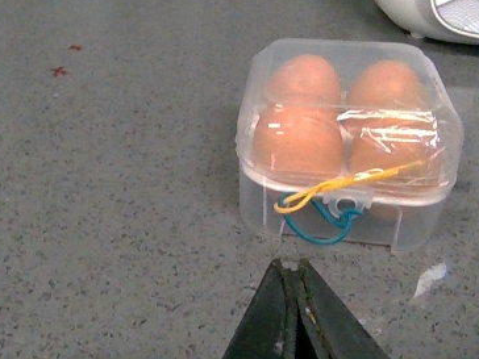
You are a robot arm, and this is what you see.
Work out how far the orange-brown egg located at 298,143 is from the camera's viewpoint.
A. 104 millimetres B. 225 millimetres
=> B.
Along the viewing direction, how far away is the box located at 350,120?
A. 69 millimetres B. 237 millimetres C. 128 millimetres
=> B.
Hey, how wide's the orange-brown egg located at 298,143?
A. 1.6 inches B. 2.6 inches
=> A.
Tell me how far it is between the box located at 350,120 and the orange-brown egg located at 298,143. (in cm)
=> 3.0 centimetres
